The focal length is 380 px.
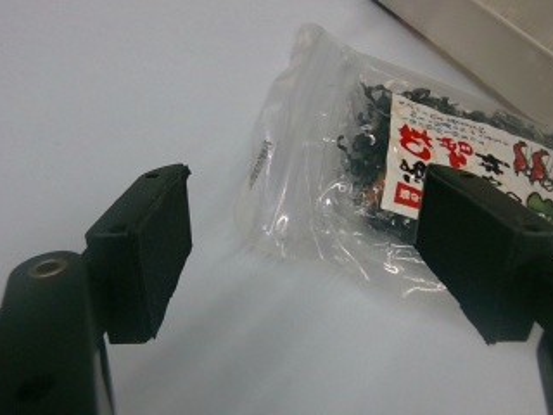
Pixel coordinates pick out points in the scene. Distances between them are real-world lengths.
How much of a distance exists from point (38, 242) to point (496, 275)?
0.170 metres

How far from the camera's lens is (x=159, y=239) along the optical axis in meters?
0.085

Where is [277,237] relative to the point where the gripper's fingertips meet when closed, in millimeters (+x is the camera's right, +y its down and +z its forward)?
(-5, 20, 81)

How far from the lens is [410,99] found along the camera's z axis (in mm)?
257

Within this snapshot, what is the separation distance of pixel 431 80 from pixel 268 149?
0.544 ft

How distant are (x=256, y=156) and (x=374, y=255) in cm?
8.4

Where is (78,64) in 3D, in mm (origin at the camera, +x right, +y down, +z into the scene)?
(-115, -83, 218)

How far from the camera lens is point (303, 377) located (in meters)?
0.159

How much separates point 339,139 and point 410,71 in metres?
0.111

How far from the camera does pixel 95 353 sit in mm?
55

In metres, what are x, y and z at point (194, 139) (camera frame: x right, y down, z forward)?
(-0.046, -0.038, 0.212)

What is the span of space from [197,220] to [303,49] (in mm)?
164

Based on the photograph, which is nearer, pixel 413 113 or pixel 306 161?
pixel 306 161

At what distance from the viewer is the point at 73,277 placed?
7.0cm

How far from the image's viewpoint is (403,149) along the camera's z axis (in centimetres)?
22.0

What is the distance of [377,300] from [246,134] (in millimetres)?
119

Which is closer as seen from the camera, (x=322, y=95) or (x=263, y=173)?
(x=263, y=173)

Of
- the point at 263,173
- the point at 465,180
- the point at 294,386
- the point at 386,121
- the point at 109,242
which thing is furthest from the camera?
the point at 386,121

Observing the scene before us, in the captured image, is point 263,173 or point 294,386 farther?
point 263,173

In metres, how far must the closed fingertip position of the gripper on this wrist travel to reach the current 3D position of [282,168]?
0.101

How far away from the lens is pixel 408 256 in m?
0.191

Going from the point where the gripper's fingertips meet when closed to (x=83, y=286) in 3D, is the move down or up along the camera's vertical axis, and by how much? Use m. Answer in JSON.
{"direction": "down", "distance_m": 0.019}

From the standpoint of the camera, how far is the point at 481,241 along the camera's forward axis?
0.084 meters

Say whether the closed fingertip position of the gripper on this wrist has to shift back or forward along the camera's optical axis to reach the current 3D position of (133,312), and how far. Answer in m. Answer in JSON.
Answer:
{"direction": "back", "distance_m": 0.030}

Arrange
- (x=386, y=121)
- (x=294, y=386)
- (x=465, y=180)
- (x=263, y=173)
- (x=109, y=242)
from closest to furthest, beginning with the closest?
1. (x=109, y=242)
2. (x=465, y=180)
3. (x=294, y=386)
4. (x=263, y=173)
5. (x=386, y=121)

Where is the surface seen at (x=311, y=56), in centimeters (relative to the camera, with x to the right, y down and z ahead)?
(2.6, -11.0, 27.1)

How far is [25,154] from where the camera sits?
18.1 centimetres
